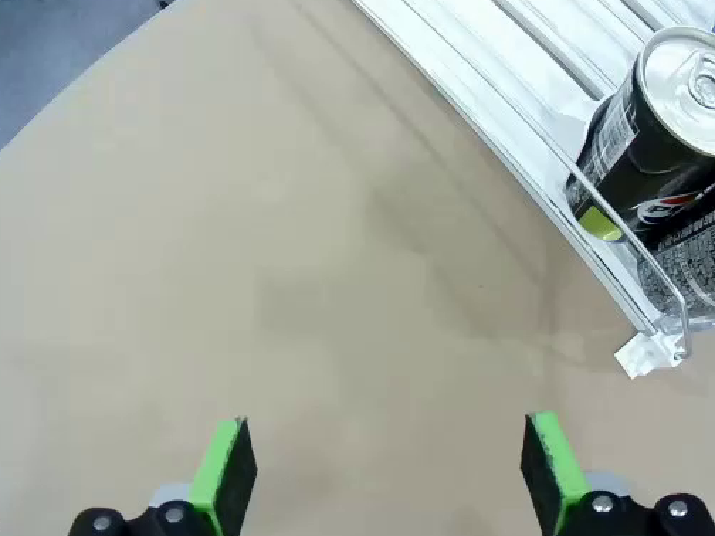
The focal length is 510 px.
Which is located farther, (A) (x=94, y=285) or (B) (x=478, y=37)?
(A) (x=94, y=285)

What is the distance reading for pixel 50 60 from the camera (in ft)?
4.99

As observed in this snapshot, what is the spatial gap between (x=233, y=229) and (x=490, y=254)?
5.67 inches

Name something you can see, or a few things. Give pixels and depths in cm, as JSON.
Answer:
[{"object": "black cans", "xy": [671, 135], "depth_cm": 13.4}]

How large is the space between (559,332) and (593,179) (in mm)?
87

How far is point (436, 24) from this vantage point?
0.934ft

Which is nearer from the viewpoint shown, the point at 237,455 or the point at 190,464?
the point at 237,455

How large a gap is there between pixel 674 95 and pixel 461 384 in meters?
0.17

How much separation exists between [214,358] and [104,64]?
24.0 cm

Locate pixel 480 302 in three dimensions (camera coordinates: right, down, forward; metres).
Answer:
(0.063, 0.018, 0.256)

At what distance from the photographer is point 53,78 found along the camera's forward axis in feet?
4.91

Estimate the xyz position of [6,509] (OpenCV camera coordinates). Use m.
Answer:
(-0.263, 0.178, 0.284)

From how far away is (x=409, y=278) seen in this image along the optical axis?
0.27 metres

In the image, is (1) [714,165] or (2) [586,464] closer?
(1) [714,165]

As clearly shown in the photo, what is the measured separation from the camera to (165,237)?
0.967 feet

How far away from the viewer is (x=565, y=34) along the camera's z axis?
269 millimetres

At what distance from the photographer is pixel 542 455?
4.64 inches

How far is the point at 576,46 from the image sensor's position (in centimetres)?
26.6
